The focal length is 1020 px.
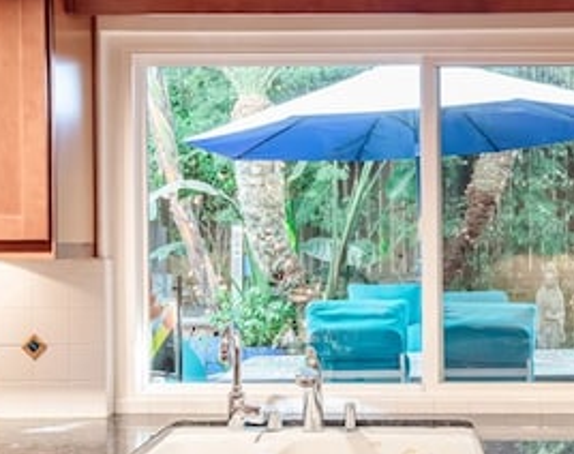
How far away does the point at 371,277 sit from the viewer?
2.92 meters

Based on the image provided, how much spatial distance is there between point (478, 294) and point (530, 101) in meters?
0.56

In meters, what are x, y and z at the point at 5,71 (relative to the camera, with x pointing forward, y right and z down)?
(2.53, -0.68, -0.37)

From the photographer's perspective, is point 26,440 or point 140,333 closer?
point 26,440

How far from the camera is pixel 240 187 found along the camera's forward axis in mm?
2985

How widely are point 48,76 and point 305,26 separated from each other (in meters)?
0.72

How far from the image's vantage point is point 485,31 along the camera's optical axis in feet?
9.31

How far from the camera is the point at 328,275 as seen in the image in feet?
9.63

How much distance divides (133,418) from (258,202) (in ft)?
2.34

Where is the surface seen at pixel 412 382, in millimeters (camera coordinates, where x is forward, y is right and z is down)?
(2888, 359, 445)

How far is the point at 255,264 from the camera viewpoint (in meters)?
2.96

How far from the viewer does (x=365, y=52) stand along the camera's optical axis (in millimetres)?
2903

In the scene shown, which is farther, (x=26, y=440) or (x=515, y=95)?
(x=515, y=95)

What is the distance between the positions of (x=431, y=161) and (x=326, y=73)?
393mm

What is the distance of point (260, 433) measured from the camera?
2.60 m

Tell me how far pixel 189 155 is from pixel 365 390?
848mm

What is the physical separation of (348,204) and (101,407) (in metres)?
0.90

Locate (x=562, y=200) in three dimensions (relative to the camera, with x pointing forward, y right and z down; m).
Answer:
(2.90, 0.78, -0.07)

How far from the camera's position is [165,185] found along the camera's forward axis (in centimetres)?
299

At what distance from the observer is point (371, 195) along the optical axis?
293 centimetres
